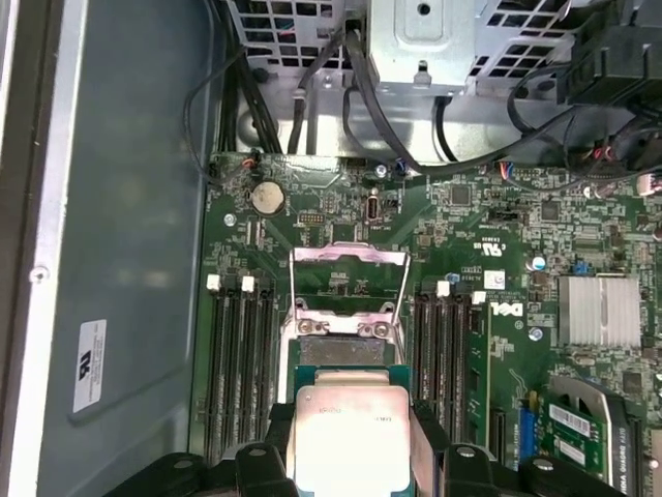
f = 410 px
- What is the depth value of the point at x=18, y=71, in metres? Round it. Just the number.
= 0.11
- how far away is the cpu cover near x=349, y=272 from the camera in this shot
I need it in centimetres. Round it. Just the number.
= 26
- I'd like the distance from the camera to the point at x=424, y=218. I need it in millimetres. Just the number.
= 262
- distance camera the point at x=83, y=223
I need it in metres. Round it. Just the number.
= 0.14
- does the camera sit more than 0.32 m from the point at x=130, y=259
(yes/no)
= no
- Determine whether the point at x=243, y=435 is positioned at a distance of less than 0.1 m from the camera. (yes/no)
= no
